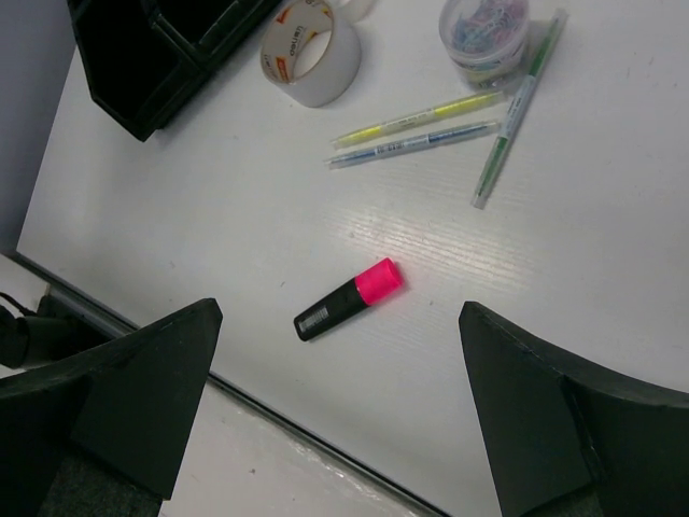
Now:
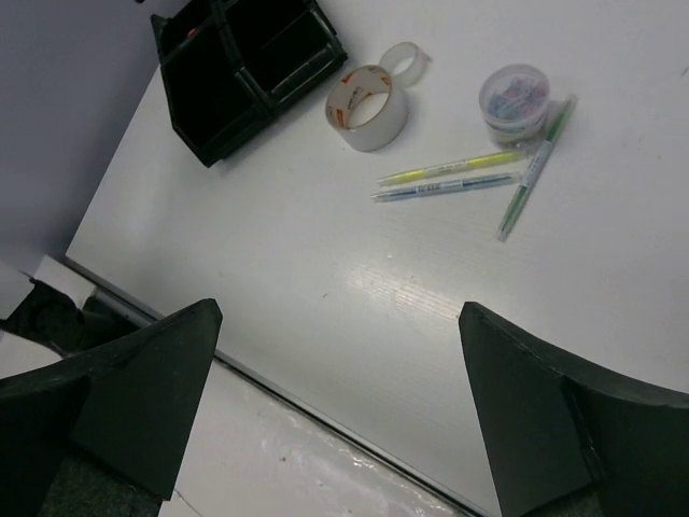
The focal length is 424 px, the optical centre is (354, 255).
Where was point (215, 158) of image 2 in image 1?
[150, 131]
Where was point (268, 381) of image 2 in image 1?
[232, 384]
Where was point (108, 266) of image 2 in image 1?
[58, 261]
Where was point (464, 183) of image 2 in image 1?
[431, 139]
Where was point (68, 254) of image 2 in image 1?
[19, 250]
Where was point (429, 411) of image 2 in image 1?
[406, 415]
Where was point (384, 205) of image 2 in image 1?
[341, 171]
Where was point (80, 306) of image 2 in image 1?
[32, 309]
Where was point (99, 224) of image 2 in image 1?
[44, 214]
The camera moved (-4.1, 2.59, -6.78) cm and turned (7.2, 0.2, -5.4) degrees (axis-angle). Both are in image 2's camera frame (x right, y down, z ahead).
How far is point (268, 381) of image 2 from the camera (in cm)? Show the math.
In image 1: (232, 384)
Lens distortion: small
With the camera's turn undone = (232, 384) rotated by (-7.2, -0.2, 5.4) degrees = (210, 432)
Disparity in x = 210 - 268 = -58 px
Pixels from centre = 210 - 354 = -144 px
Depth = (focal length × move right - pixels from centre × move ahead) / disparity = (424 × (-4.1) - (-144) × (-6.78)) / (-58) = (-1738.4 - 976.32) / (-58) = -2714.72 / (-58) = 46.8 cm
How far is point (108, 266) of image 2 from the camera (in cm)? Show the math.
In image 1: (58, 261)
Lens distortion: small
With the camera's turn undone = (58, 261) rotated by (-7.2, -0.2, 5.4) degrees = (52, 286)
Disparity in x = 52 - 108 = -56 px
Pixels from centre = 52 - 354 = -302 px
Depth = (focal length × move right - pixels from centre × move ahead) / disparity = (424 × (-4.1) - (-302) × (-6.78)) / (-56) = (-1738.4 - 2047.56) / (-56) = -3785.96 / (-56) = 67.6 cm
